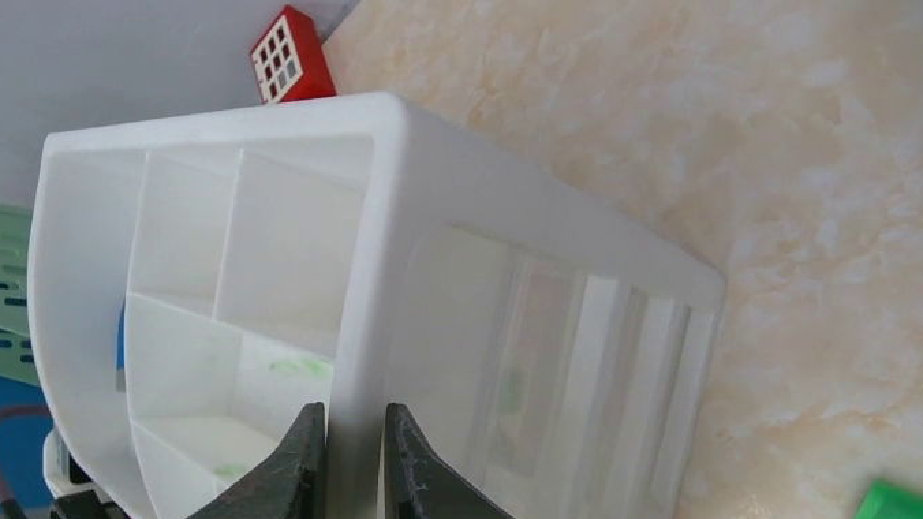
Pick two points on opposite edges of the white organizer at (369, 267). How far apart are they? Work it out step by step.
Real span ≈ 33.1 cm
Edge pixels: (52, 411), (713, 334)
Apparent span = √((713 - 52)² + (411 - 334)²) = 665 px
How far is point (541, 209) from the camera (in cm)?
16.5
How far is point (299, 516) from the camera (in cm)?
7.8
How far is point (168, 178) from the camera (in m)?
0.229
